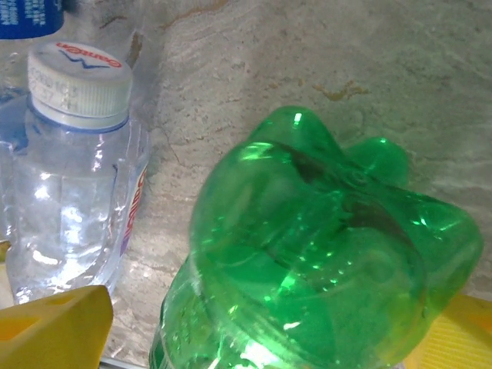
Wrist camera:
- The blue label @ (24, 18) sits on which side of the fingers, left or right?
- Left
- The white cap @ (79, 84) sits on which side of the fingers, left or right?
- Left
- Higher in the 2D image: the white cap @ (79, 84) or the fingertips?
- The white cap @ (79, 84)
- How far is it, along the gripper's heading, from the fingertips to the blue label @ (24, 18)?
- Approximately 5.8 cm
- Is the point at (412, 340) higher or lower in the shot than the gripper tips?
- Lower
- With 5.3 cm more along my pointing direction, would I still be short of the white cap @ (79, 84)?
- No
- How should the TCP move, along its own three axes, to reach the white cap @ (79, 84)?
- Left 5.4 cm; up 6.0 cm; forward 3.0 cm
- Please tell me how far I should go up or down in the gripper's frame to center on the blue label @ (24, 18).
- Up 8.1 cm
